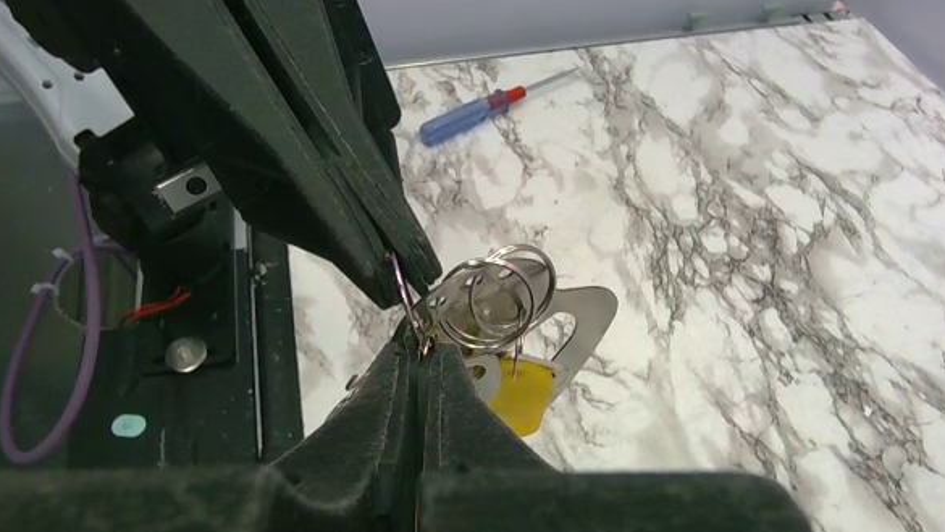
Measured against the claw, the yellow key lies right.
